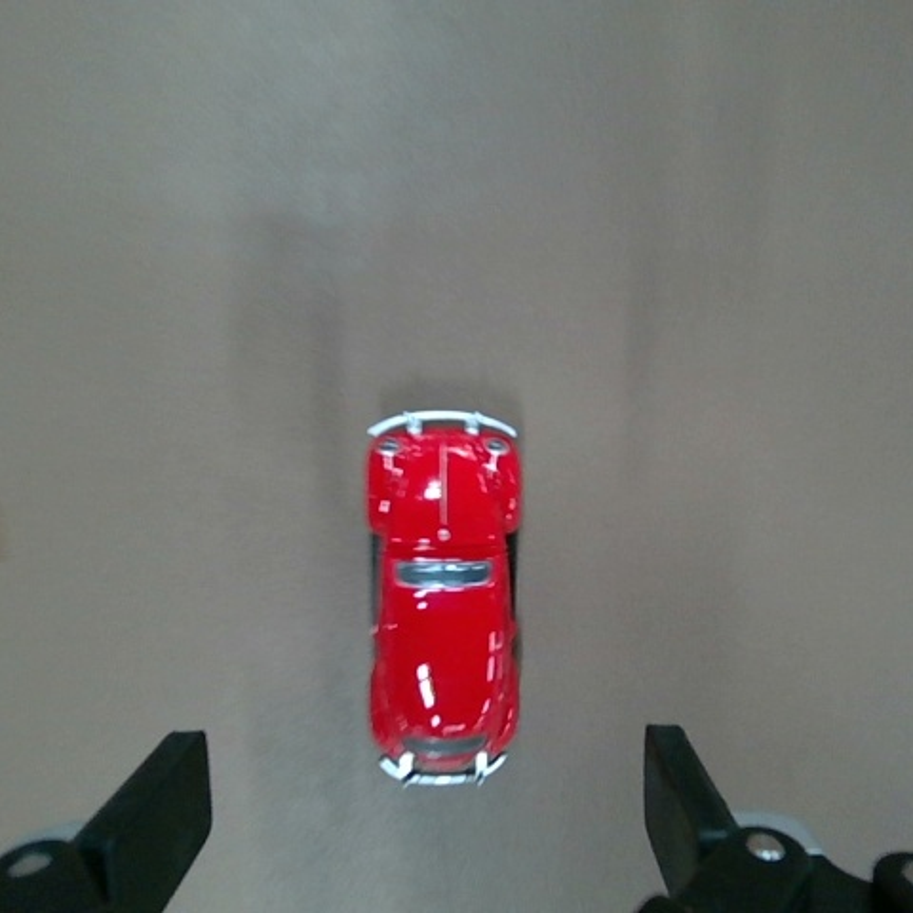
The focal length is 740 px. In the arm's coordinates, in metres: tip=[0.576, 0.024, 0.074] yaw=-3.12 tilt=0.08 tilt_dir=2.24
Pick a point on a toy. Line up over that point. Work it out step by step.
Toy: pixel (444, 602)
Going straight down, the gripper lands at: (433, 680)
Error right in the image ≈ 0.003 m
Error up in the image ≈ 0.022 m
Image right, in the arm's axes = (cos(yaw), sin(yaw)) = (cos(-3.12), sin(-3.12)) = (-1.000, -0.022)
Image up, in the arm's axes = (-sin(yaw), cos(yaw)) = (0.022, -1.000)
Move = error right × image right + error up × image up = 0.003 × (-1.000, -0.022) + 0.022 × (0.022, -1.000) = (-0.003, -0.022) m
Target = tip + move = (0.576, 0.024) + (-0.003, -0.022) = (0.573, 0.002) m
Length of the move = √((-0.003)² + (-0.022)²) = 0.022 m
Lined up before the move (within 0.02 m)? 0.022 ≥ 0.02, so no
